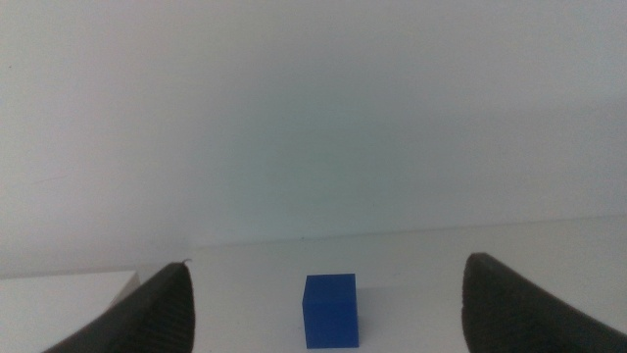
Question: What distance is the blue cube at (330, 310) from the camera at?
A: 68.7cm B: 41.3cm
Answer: B

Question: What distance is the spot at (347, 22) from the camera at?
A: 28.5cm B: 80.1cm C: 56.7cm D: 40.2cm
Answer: C

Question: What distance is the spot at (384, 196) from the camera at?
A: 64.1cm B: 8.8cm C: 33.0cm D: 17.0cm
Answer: A

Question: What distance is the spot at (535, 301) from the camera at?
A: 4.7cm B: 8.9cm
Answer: B

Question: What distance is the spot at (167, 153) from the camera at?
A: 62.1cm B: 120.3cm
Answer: A

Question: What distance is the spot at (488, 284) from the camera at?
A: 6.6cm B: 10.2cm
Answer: B

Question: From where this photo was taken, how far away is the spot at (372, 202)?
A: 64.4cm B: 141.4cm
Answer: A

